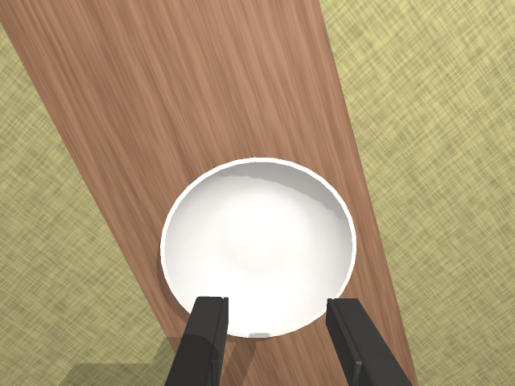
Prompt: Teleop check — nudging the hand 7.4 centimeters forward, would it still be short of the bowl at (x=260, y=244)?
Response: Yes.

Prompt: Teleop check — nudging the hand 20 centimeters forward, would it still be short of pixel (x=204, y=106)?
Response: No.

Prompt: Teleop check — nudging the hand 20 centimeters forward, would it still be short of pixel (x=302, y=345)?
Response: No.

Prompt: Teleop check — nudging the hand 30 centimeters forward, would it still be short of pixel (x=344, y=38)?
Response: No.

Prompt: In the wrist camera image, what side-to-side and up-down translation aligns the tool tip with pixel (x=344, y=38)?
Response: 5.7 centimeters to the right / 14.0 centimeters up.

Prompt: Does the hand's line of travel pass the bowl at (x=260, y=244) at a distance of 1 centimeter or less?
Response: No.

